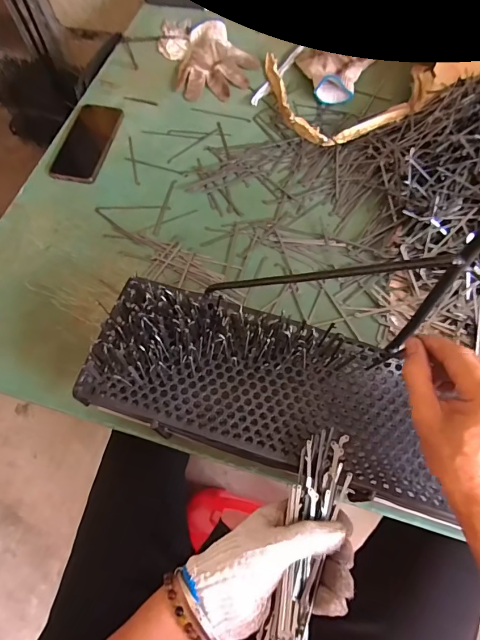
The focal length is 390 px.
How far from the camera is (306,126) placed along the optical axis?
61.7cm

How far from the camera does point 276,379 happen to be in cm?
39.2

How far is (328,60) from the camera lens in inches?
27.02

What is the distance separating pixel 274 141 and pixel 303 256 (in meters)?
0.234

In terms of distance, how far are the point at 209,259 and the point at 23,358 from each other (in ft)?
0.912

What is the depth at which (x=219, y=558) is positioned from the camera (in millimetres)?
294

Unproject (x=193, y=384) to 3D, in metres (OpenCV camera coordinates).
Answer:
(-0.047, 0.066, 0.391)

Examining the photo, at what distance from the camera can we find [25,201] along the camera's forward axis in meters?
0.601

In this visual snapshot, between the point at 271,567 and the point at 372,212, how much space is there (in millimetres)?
485

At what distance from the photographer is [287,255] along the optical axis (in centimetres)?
55.2

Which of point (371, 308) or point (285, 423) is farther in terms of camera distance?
point (371, 308)

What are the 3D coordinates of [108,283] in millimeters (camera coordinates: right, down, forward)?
(-185, -51, 541)

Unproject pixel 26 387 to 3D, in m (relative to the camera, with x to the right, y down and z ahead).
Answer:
(-0.268, 0.085, 0.485)

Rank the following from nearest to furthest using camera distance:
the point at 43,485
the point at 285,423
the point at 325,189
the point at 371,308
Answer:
1. the point at 285,423
2. the point at 371,308
3. the point at 325,189
4. the point at 43,485

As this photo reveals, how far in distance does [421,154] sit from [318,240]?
20.8 cm

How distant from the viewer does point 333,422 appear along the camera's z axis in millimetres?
380

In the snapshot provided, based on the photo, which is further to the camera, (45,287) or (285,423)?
(45,287)

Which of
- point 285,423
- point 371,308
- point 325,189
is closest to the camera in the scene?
point 285,423

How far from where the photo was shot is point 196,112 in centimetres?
67.9

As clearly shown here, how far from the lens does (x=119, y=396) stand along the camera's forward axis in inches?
15.16

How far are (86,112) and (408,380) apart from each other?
66.0cm

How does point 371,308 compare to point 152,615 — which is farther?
point 371,308

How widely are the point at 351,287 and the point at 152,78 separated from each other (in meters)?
0.549
